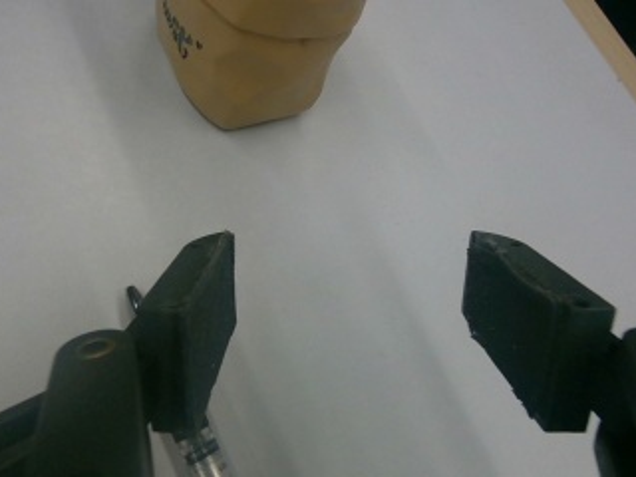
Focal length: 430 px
1. I need to know if the spot at pixel x=346, y=181 is closer than 10 inches to the camera.
A) Yes
B) No
A
2. Which is farther out, the spot at pixel x=245, y=177 or the spot at pixel x=499, y=251?
A) the spot at pixel x=499, y=251
B) the spot at pixel x=245, y=177
B
3. Does the spot at pixel x=611, y=374 appear deeper in the image than the spot at pixel x=261, y=102?
A) Yes
B) No
B
4. Can you tell me which is farther away, the spot at pixel x=507, y=211 or the spot at pixel x=299, y=374?
A) the spot at pixel x=507, y=211
B) the spot at pixel x=299, y=374
A
